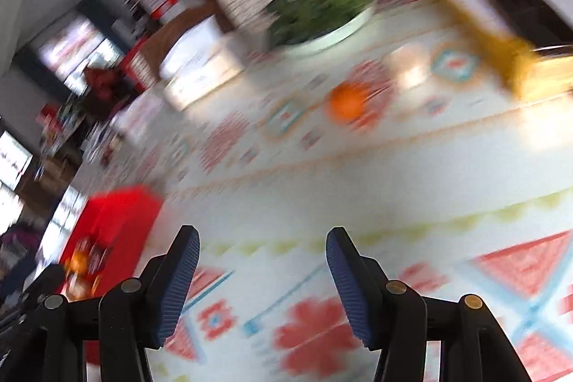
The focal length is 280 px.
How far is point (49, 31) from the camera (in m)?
4.399
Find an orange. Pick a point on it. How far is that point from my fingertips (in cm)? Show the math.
Where the fingertips would meet: pixel (263, 236), depth: about 12.9 cm
Orange: pixel (347, 101), depth: about 21.5 cm
Ahead = object depth - fingertip depth = 21.5 - 12.9 = 8.6 cm
Right of the fingertips: about 6.9 cm
Down from the fingertips: about -8.4 cm
Straight-line distance = sqrt(ahead^2 + right^2 + down^2) = sqrt(8.6^2 + 6.9^2 + (-8.4)^2) = 13.9 cm
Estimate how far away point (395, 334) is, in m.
0.053
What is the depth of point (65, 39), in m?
4.759
